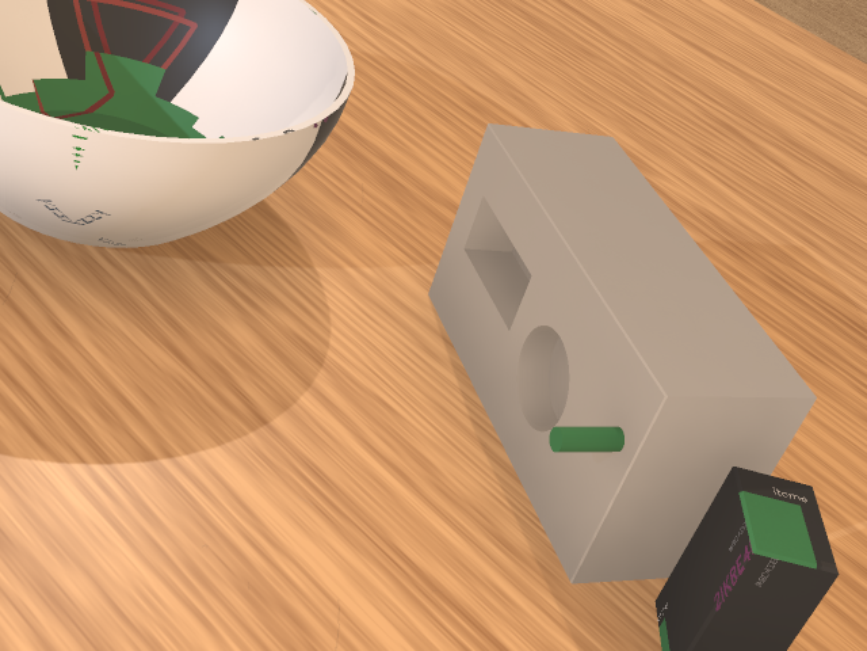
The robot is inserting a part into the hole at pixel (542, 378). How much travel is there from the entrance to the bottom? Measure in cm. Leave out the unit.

1.1

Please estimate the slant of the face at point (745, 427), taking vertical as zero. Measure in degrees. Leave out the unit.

0

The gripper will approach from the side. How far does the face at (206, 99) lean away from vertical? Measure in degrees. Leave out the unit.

41

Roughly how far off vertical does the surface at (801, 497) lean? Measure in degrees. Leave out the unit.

90

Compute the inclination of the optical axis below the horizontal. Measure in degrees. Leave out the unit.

34

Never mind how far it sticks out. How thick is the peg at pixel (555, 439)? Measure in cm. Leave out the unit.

0.7

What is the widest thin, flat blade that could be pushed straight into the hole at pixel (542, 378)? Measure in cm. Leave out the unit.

3.1

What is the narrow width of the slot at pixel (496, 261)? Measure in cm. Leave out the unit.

2.2

